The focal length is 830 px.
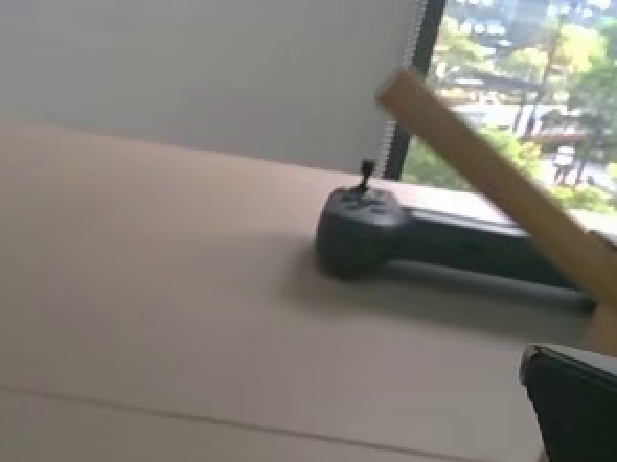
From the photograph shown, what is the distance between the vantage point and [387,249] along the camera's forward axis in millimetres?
480

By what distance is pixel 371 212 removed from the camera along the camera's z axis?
1.624 ft

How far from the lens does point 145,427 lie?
29.9 cm

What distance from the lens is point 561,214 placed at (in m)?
0.174

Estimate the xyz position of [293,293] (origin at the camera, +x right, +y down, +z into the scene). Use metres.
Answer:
(-0.009, 0.036, 0.471)

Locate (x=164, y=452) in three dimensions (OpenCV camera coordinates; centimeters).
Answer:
(-5.1, 7.9, 28.6)

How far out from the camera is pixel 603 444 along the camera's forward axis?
0.292ft

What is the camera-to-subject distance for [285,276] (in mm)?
494

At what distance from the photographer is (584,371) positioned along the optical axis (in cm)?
9.5

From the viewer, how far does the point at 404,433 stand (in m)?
0.340

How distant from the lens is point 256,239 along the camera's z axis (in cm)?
55.4

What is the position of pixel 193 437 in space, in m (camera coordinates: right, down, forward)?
(-0.042, 0.077, 0.300)
